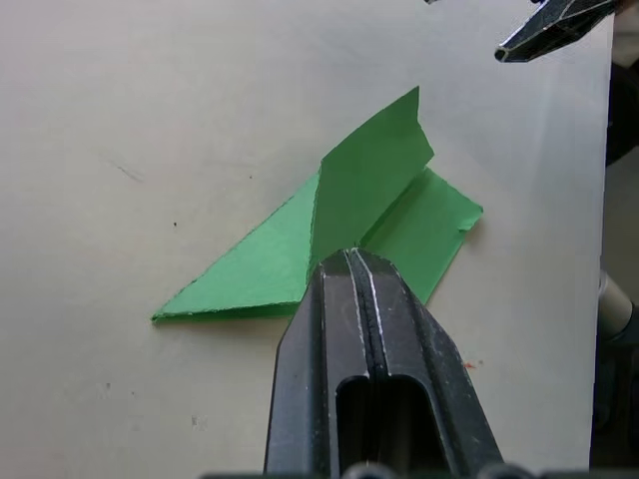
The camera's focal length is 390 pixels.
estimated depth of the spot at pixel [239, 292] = 14 centimeters
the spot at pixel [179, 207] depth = 15 centimeters
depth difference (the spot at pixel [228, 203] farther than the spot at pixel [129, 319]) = 3 centimeters
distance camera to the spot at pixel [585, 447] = 16 centimeters
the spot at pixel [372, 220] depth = 17 centimeters
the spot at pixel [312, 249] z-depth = 15 centimeters
